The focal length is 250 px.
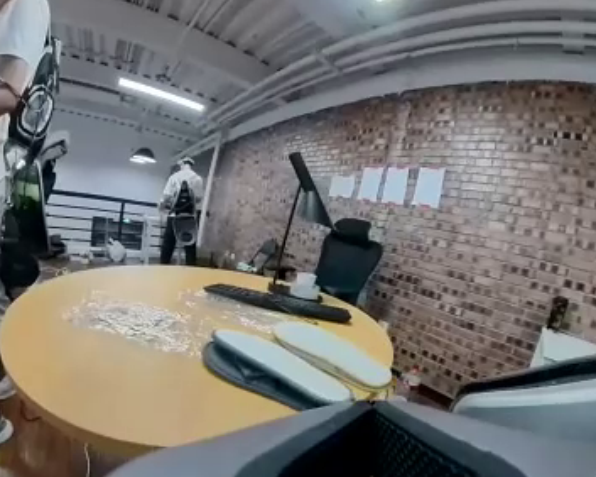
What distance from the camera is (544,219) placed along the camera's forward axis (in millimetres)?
1070

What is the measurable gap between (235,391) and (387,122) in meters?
2.38

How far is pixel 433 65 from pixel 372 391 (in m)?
2.56

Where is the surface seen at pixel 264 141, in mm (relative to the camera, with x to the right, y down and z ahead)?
(-546, -1486, 3986)

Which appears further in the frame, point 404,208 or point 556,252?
point 404,208

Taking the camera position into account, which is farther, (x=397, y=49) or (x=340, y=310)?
(x=397, y=49)

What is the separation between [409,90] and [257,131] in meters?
2.78

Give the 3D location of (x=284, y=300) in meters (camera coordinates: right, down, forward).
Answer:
(-0.047, 0.192, 0.801)

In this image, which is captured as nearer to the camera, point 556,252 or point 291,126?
point 556,252

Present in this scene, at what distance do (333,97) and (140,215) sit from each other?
3828 millimetres

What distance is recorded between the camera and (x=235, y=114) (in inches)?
168.31

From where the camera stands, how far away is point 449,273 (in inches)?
59.27

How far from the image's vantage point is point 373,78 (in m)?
2.39

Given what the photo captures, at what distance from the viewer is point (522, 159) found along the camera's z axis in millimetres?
1220

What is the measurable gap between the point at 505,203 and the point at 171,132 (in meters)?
6.53

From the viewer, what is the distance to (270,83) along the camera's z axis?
3.15 meters

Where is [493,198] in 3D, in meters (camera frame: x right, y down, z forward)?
(1.236, -0.308, 1.342)

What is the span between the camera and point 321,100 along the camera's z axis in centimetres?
301.9

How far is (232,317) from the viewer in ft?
2.09

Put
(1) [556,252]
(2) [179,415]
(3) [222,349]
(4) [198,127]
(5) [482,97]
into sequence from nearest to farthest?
1. (2) [179,415]
2. (3) [222,349]
3. (1) [556,252]
4. (5) [482,97]
5. (4) [198,127]

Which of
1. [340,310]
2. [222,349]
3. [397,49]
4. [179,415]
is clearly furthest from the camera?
[397,49]

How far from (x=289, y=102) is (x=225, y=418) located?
3.97m

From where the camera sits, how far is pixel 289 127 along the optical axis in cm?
346.5
